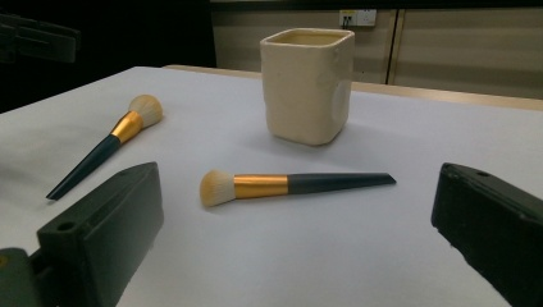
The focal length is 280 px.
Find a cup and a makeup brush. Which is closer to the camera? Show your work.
Cup: at (306, 54), depth ≈ 25.2 cm
Makeup brush: at (144, 115), depth ≈ 36.6 cm
Compare the depths: 25.2 < 36.6
Closer: cup
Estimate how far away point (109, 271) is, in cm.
6.2
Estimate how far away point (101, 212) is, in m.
0.061
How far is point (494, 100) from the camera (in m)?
0.430
